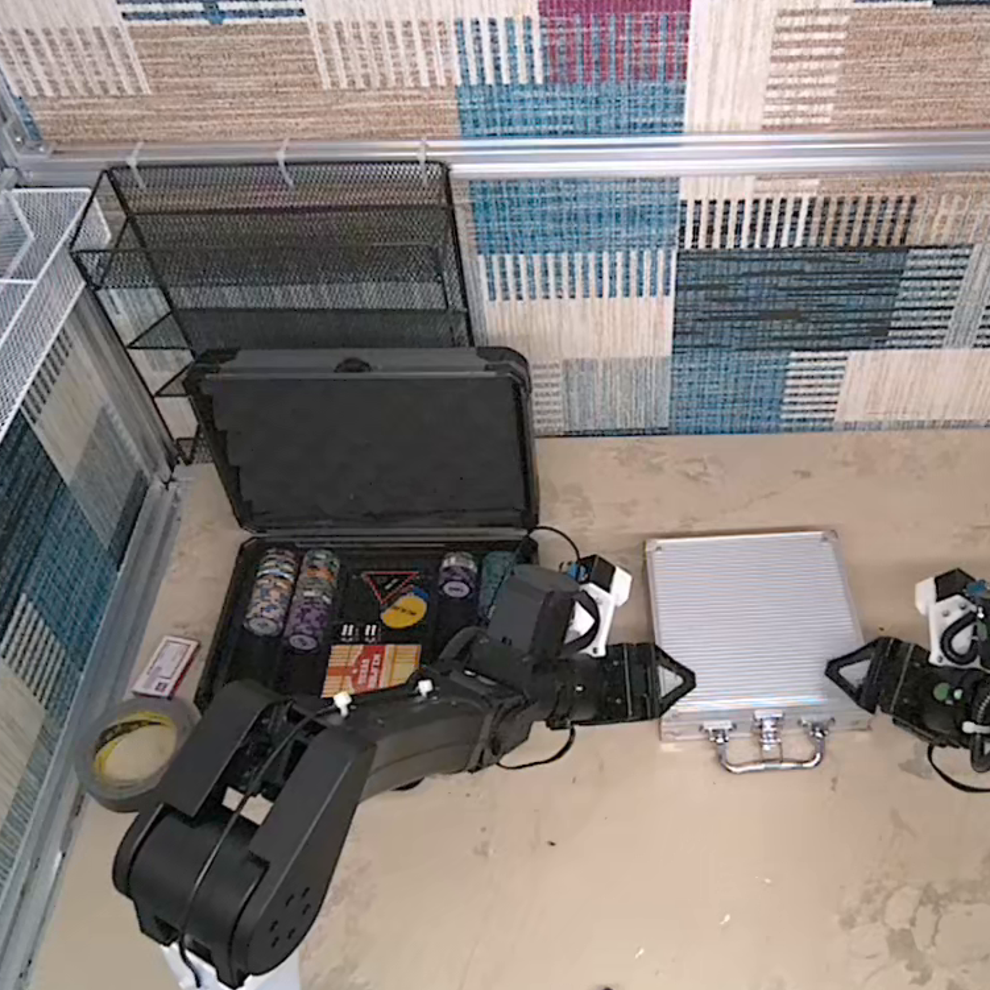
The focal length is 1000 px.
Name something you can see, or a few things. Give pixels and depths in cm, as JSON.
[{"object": "large black poker case", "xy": [375, 504], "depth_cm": 106.9}, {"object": "multicolour poker chip row", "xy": [291, 588], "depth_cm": 105.2}, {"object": "small pink card packet", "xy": [169, 661], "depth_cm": 102.7}, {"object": "green poker chip row", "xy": [497, 576], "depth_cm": 105.4}, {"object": "black wire shelf rack", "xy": [181, 269], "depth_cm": 107.6}, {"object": "red triangle card", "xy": [386, 584], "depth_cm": 107.5}]
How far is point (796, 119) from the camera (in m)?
0.955
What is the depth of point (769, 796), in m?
0.944
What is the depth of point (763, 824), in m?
0.931
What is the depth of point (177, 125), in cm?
93.9
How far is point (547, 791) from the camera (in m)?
0.941
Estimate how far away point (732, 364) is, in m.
1.196
